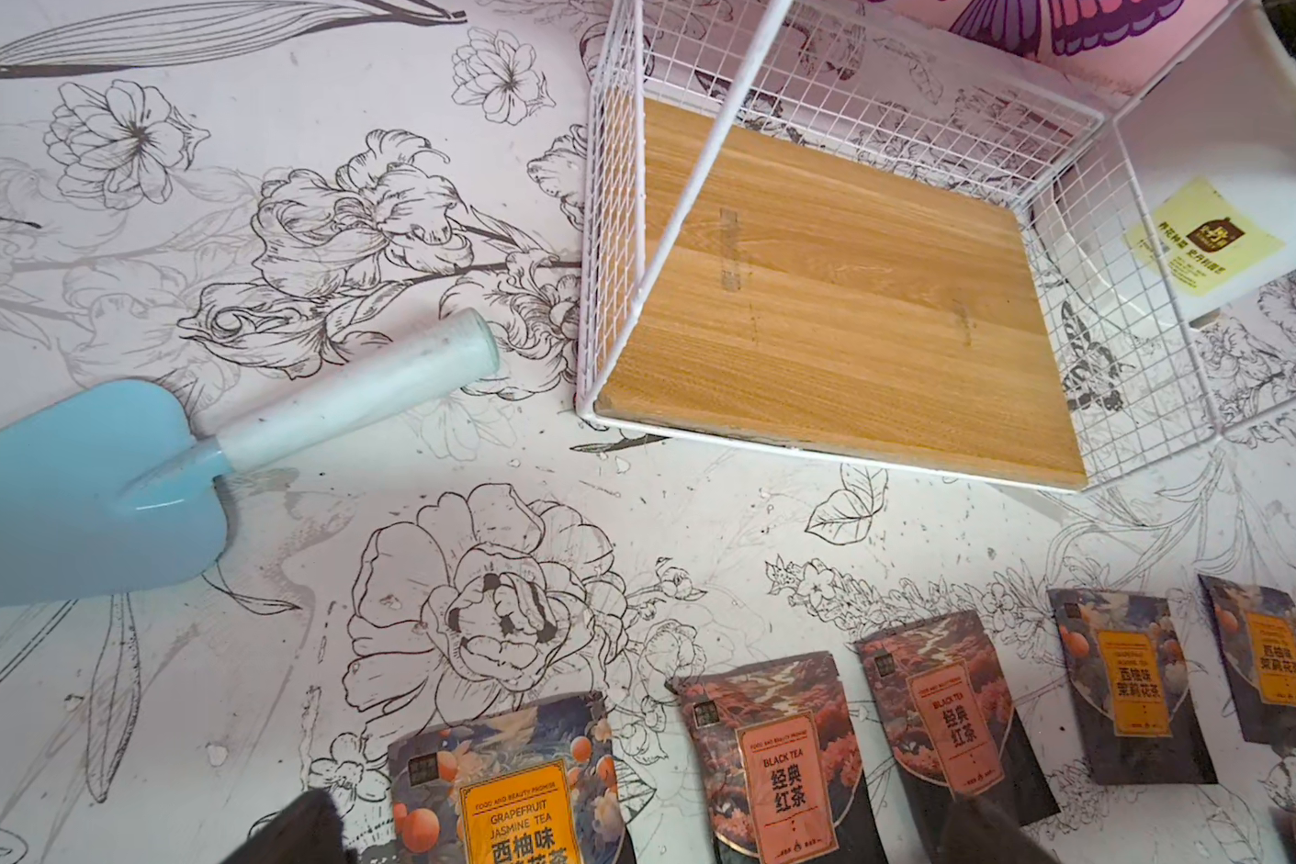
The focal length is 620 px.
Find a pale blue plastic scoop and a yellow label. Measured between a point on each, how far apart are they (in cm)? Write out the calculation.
Pale blue plastic scoop: at (78, 506), depth: about 20.3 cm
Yellow label: at (524, 862), depth: about 20.5 cm
Difference in the image plane: about 18.3 cm
Depth difference = 20.5 - 20.3 = 0.2 cm
Total distance = sqrt(difference in the image plane^2 + depth difference^2) = sqrt(18.3^2 + 0.2^2) = 18.3 cm
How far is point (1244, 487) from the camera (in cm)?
41.3
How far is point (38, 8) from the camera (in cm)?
26.4
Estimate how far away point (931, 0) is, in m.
0.504
